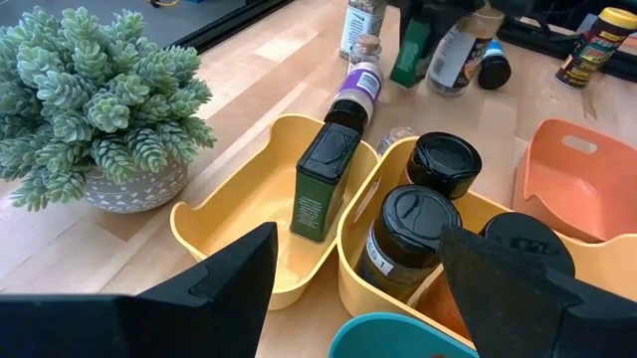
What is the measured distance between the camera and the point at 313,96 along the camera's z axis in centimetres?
41.4

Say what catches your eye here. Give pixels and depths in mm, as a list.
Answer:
- like green tin (320, 184): 220 mm

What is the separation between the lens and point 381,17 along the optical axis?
17.52 inches

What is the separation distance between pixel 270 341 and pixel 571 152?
14.46 inches

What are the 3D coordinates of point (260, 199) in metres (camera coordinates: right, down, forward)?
(-0.056, 0.016, 0.295)

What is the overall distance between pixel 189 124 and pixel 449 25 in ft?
0.913

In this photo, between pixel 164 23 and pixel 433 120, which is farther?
pixel 164 23

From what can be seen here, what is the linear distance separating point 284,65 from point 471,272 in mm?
428

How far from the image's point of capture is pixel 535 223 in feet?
0.544

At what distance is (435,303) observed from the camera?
0.662ft

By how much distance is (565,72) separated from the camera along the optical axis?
524 millimetres

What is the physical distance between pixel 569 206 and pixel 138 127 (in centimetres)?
41.2

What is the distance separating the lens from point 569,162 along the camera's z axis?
0.359m

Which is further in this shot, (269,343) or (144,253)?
(144,253)

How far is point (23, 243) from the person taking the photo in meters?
0.245

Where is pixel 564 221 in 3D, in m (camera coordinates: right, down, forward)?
(0.187, 0.030, 0.245)

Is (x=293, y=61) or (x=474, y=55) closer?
(x=474, y=55)

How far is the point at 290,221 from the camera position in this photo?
283 millimetres
